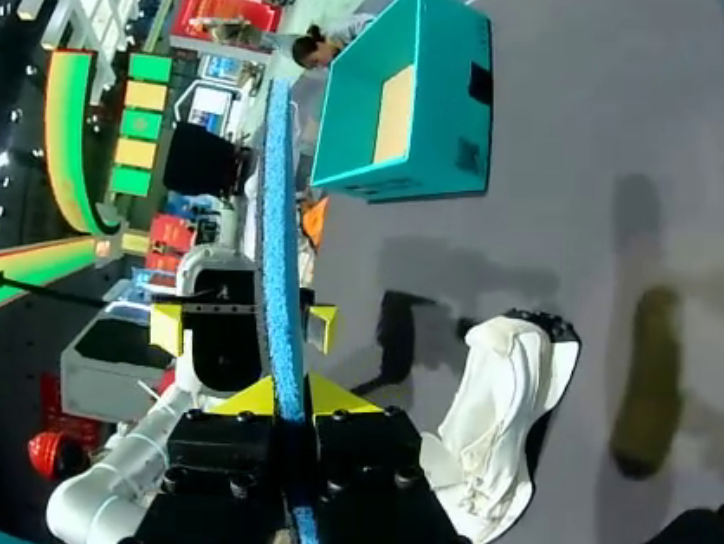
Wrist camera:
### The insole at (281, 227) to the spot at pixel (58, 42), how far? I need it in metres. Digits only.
8.123

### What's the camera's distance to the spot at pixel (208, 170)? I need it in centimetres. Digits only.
603.1

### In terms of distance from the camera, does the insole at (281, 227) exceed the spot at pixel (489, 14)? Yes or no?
no

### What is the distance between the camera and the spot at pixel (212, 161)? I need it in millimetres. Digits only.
6026

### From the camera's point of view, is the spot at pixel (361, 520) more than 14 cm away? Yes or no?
no

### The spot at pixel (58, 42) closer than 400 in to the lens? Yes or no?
yes

